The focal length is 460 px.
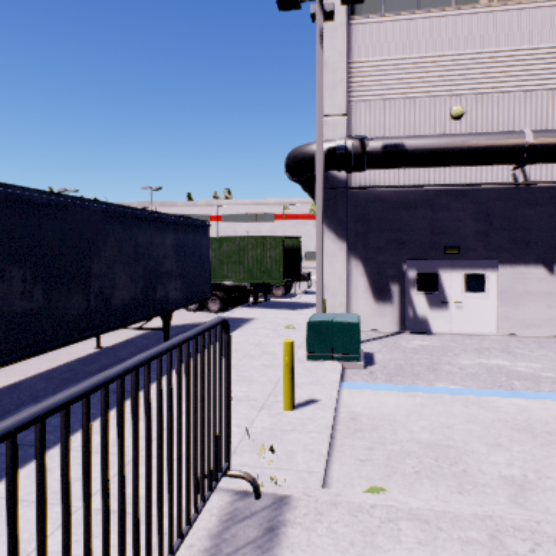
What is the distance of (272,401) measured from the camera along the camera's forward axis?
27.7 feet

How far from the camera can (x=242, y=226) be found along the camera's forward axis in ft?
247

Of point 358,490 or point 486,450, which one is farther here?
point 486,450

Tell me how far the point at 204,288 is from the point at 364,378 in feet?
25.0

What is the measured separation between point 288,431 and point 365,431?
1.25 meters

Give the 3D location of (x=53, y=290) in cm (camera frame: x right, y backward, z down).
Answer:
(-405, -826, 22)

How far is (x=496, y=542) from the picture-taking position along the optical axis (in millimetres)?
2192

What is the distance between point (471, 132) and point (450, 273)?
4.67 m

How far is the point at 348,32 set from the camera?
52.1 ft

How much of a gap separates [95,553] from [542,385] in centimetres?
924

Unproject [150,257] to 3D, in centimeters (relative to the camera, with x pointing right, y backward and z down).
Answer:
(-337, -1202, -54)

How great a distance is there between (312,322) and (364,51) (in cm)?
1029

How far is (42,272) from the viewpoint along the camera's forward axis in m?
7.95

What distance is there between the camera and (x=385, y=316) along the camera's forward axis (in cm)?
1628

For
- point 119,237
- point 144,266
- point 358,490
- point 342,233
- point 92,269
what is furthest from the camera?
point 342,233

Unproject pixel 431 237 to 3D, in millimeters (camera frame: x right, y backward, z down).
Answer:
(5271, -15844, -1408)

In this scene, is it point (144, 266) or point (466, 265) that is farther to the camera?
point (466, 265)

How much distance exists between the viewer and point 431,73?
1549 centimetres

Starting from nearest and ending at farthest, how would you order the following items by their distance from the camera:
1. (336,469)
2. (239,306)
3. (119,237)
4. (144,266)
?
(336,469)
(119,237)
(144,266)
(239,306)

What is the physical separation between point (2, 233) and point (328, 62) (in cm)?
1270

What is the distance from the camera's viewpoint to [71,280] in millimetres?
8749

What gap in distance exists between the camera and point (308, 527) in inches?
90.3

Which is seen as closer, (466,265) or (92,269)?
(92,269)
